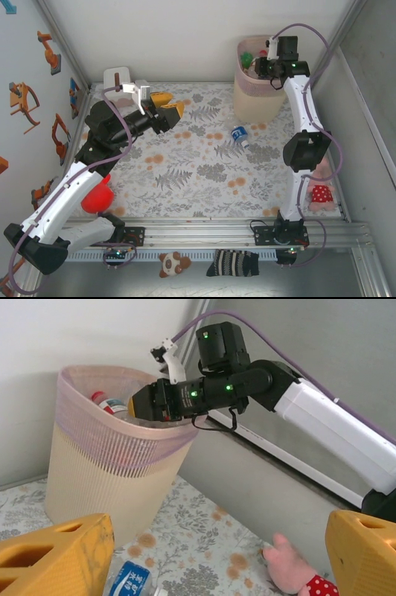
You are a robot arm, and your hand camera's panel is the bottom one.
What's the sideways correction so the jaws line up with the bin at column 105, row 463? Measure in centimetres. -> left by 17.5 cm
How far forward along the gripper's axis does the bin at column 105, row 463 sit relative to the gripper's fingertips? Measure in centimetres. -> 31.4 cm
